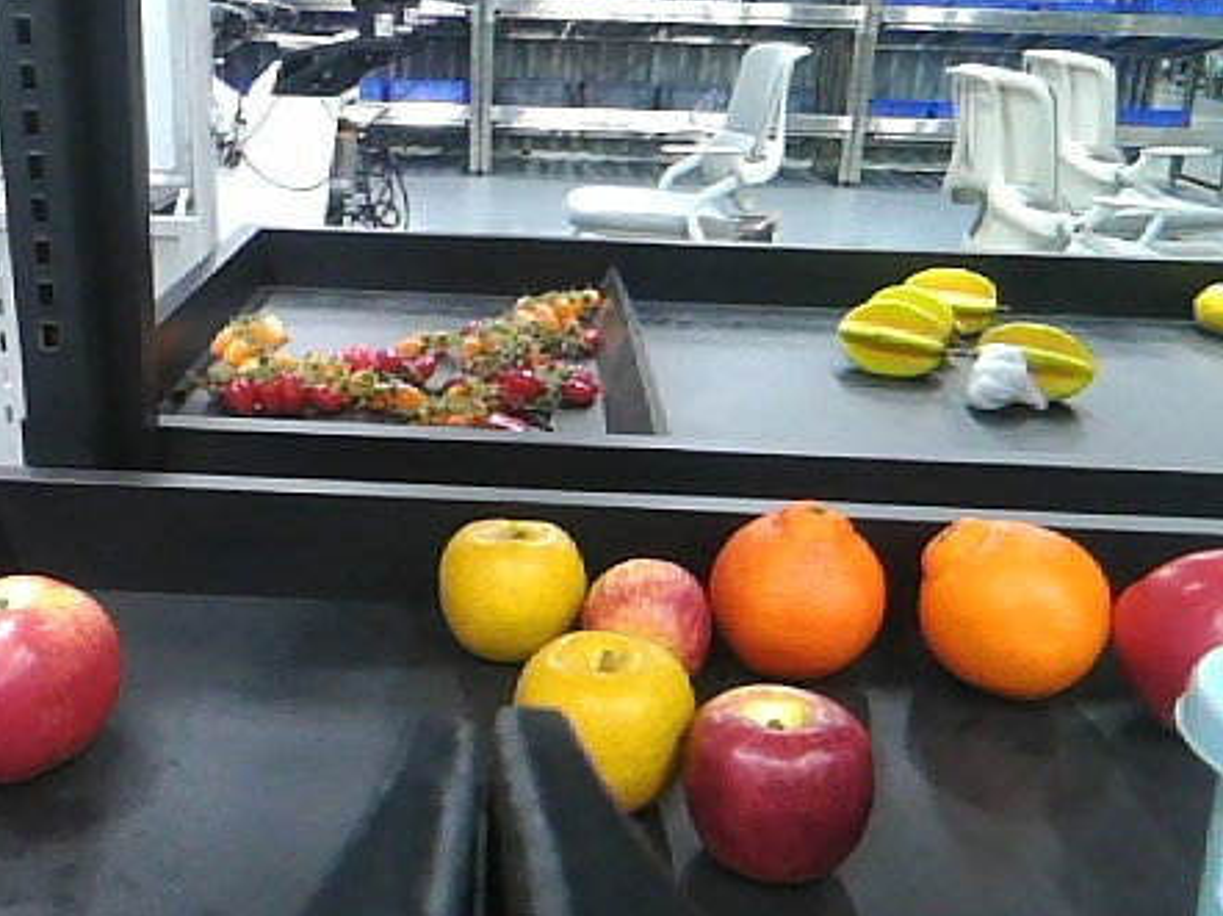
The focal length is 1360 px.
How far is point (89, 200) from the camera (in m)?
0.805
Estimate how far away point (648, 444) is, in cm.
91.0
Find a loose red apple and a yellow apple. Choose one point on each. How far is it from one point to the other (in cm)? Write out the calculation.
Loose red apple: pixel (776, 781), depth ≈ 55.4 cm
Yellow apple: pixel (604, 712), depth ≈ 59.9 cm
Difference across the image ≈ 6.8 cm
Depth difference = 59.9 − 55.4 = 4.5 cm
Distance = √(difference across the image² + depth difference²) = √(6.8² + 4.5²) = 8.2 cm
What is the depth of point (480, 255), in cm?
158.8
